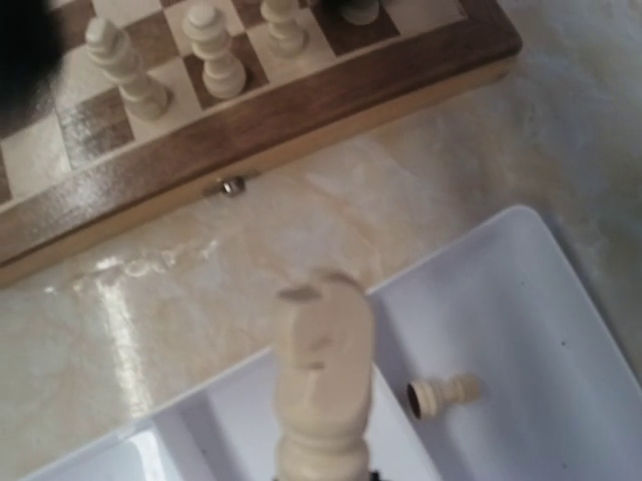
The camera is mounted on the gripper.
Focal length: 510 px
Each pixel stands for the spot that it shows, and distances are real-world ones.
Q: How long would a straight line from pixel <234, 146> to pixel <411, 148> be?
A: About 8.0 centimetres.
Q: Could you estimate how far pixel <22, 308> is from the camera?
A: About 21.8 centimetres.
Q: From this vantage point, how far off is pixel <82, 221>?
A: About 20.0 centimetres.
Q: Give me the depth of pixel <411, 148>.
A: About 22.8 centimetres.
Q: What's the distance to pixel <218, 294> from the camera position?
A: About 21.7 centimetres.
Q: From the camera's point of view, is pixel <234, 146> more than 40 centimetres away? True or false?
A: False.
